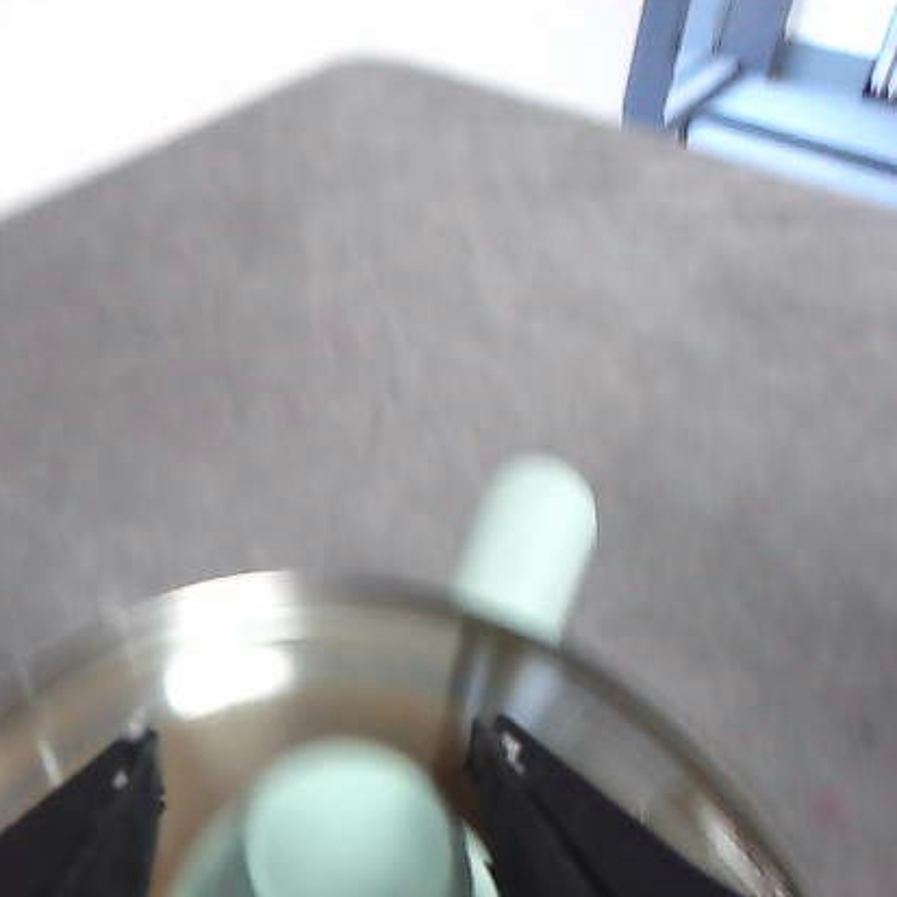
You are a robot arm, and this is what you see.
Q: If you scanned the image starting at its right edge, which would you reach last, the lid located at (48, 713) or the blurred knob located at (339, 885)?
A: The lid.
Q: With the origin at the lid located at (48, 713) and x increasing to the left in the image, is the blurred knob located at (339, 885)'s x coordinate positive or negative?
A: Negative.
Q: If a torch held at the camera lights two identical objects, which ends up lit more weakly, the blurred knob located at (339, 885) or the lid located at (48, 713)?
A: The lid.
